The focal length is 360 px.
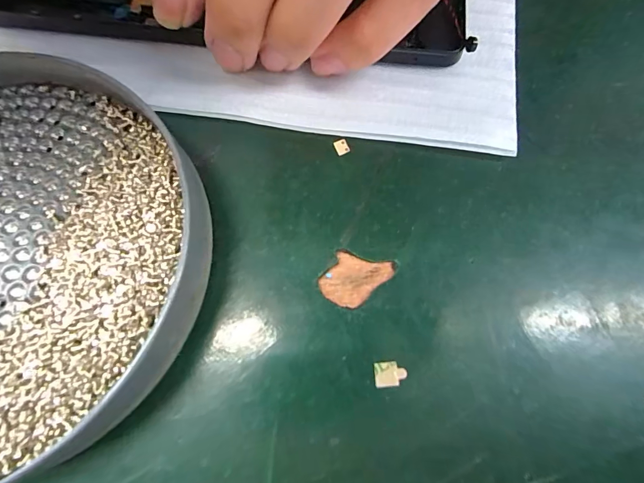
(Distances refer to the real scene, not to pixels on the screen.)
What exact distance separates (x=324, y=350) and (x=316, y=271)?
22 mm

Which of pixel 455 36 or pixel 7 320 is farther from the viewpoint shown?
pixel 455 36

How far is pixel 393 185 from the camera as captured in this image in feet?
0.37

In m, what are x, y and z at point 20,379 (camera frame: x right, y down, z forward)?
(-0.071, 0.033, 0.095)

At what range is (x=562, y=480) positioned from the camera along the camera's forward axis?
0.286ft

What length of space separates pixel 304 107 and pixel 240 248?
5.2cm

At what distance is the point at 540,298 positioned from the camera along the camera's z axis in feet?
0.33

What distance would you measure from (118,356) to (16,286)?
37mm

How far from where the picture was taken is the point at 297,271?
0.11m

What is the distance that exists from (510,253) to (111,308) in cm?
11.0

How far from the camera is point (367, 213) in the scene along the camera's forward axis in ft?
0.37

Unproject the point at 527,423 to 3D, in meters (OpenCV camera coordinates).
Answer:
(0.055, 0.048, 0.092)

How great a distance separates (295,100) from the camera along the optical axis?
0.408 ft

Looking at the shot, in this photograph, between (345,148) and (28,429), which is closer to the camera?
(28,429)

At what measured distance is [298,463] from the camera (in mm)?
94

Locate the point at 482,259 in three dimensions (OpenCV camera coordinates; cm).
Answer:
(4.9, 0.5, 10.5)

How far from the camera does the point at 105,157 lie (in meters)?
0.12

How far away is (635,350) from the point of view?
94mm

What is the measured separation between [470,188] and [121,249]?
102mm

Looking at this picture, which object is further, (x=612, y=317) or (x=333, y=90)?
(x=333, y=90)
